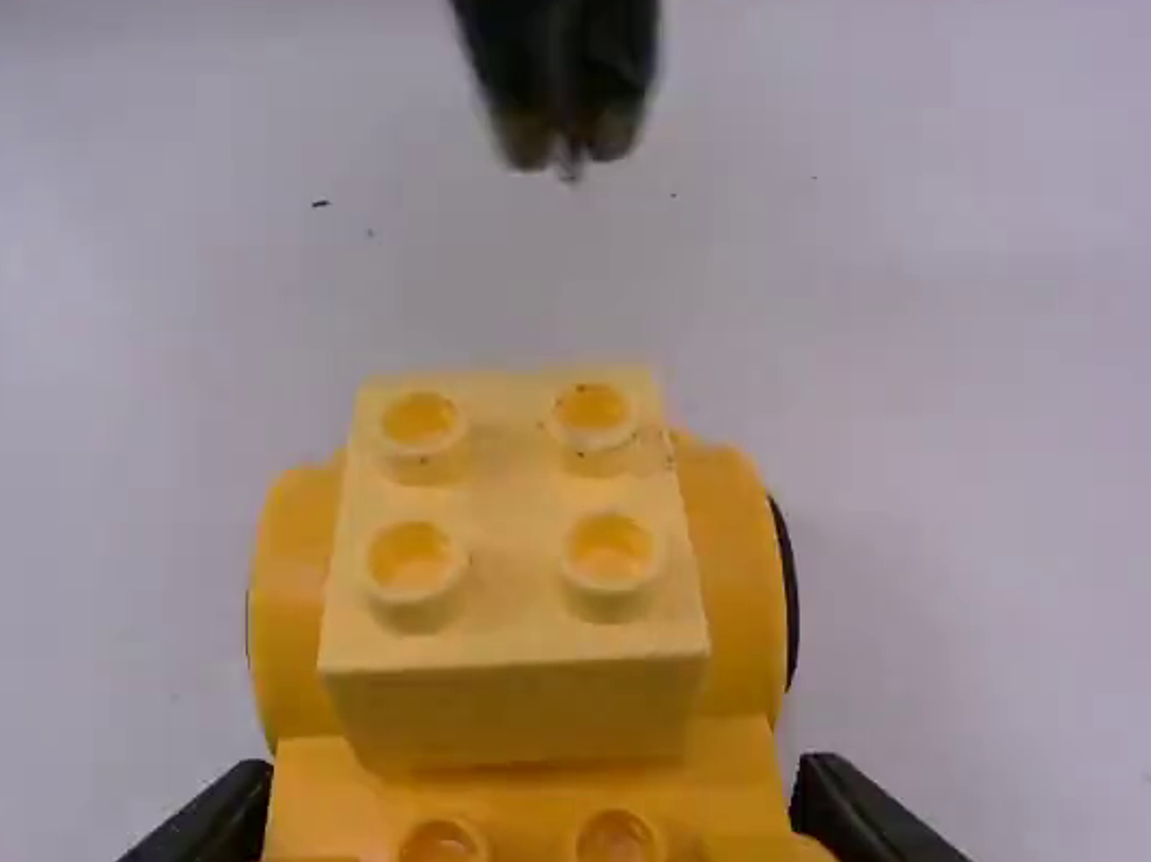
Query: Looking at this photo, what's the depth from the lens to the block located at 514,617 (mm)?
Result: 70 mm
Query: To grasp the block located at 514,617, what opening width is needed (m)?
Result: 0.031 m
